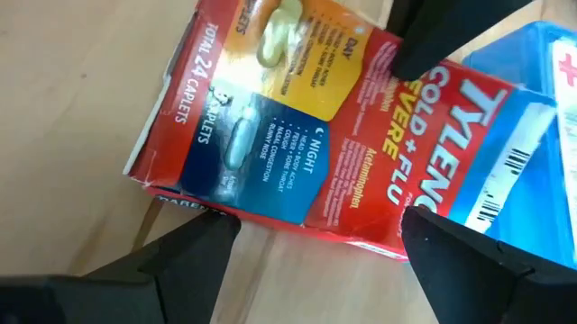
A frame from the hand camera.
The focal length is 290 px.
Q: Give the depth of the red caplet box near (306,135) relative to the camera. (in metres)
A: around 0.094 meters
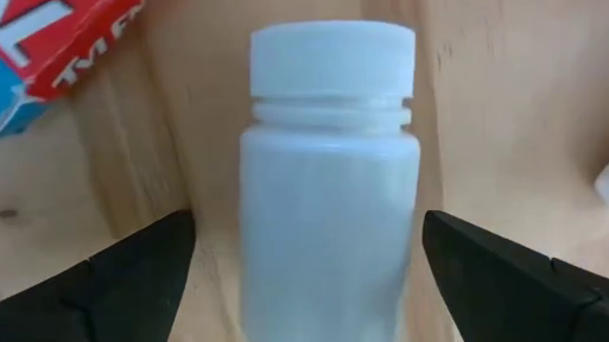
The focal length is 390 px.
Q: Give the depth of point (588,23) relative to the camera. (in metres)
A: around 0.121 meters
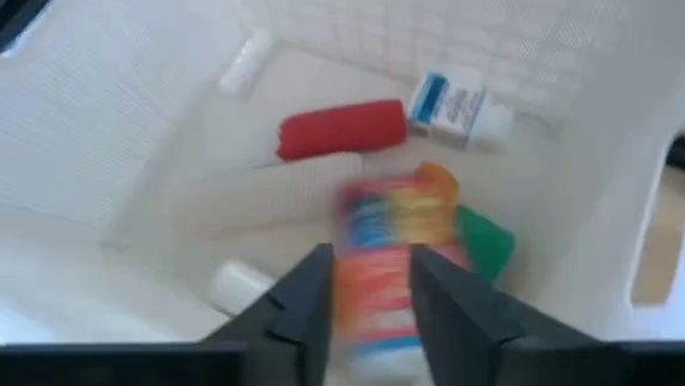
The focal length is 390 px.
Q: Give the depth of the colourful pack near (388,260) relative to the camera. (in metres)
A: around 0.244 meters
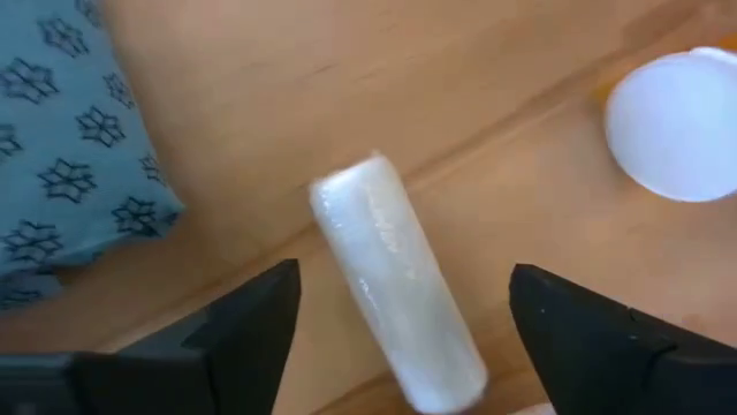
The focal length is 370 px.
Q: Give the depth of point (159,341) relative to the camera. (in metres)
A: around 0.060 meters
